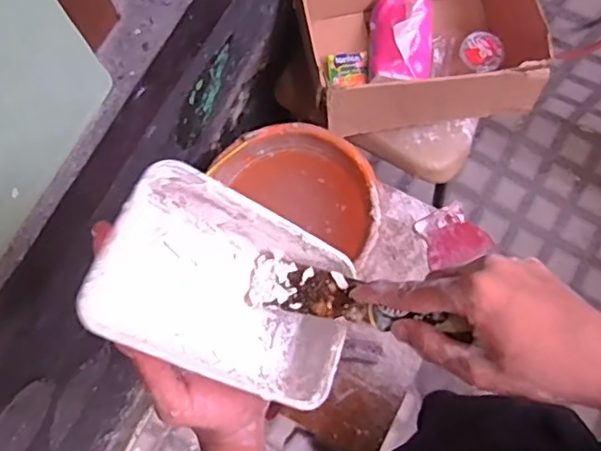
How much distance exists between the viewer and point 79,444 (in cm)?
118.1

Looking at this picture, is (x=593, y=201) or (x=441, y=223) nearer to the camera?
(x=441, y=223)

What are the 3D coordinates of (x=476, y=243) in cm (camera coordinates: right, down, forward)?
(32.4, 3.3, 109.2)

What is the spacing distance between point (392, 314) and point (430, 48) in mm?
792

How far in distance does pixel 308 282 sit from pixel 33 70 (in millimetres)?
320

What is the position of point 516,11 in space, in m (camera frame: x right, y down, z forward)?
(0.342, -0.338, 0.932)

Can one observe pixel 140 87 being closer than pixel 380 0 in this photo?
Yes

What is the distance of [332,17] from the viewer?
110.3 centimetres

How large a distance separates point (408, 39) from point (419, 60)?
5.1cm

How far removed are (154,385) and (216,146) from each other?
28.05 inches

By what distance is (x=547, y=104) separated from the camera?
63.05 inches

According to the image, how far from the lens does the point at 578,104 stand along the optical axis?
4.999ft

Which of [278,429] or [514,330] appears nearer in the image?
[514,330]

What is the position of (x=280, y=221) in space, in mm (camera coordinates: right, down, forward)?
(-14, -3, 409)

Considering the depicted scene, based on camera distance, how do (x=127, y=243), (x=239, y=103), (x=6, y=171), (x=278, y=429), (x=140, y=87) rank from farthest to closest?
(x=278, y=429) > (x=239, y=103) > (x=140, y=87) > (x=6, y=171) > (x=127, y=243)

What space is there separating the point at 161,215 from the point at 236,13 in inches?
20.98

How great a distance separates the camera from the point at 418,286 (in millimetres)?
371

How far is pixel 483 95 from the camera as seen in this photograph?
948 millimetres

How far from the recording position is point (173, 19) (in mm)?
678

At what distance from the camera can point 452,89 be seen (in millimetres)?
945

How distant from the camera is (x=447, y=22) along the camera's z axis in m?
1.082

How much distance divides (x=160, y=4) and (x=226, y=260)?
387mm

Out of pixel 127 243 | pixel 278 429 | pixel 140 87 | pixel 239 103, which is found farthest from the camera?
pixel 278 429
